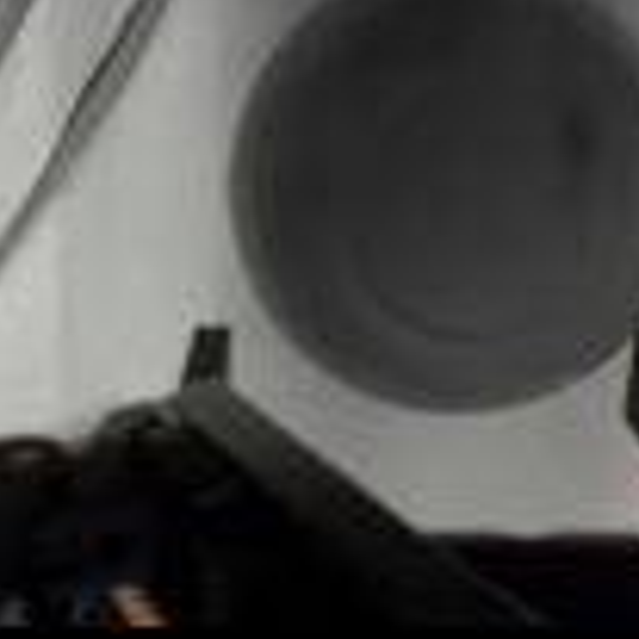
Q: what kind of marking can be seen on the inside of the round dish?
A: a faint curved ring
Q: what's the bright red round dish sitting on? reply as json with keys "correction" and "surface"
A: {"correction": "the round dish is dark grey, not bright red", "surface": "a pale, whitish surface"}
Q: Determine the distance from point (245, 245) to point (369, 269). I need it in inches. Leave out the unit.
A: 1.9
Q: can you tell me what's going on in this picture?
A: a blurry close-up shows a dark grey round dish on a pale surface, with black gripper parts along the bottom.
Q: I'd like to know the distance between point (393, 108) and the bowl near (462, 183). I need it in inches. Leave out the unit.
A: 1.3
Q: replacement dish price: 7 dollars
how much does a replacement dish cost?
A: 7 dollars
